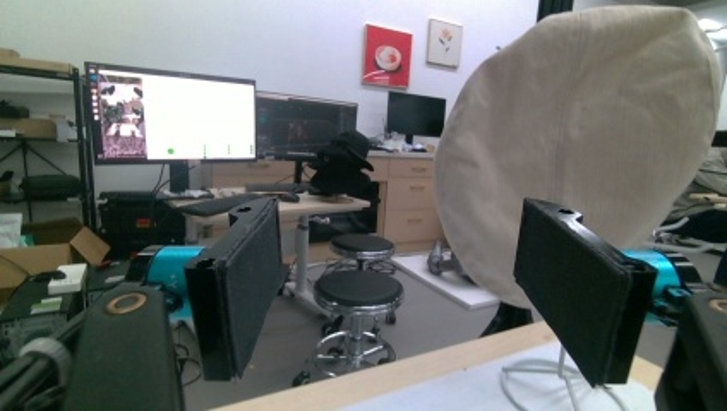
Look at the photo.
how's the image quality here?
it's a bit soft and grainy, but the indoor light is enough to make out the main things.

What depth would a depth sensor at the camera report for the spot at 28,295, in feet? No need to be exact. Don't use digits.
Four feet.

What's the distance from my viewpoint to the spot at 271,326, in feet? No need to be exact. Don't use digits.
Six feet.

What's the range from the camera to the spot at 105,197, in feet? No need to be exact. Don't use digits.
Eight feet.

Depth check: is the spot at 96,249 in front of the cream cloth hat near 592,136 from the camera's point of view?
Nope.

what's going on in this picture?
a pair of black gripper jaws is in the foreground of a workspace, with a big cream cloth item on the right and monitors, desks and round stools behind.

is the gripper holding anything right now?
nothing, the jaws are open

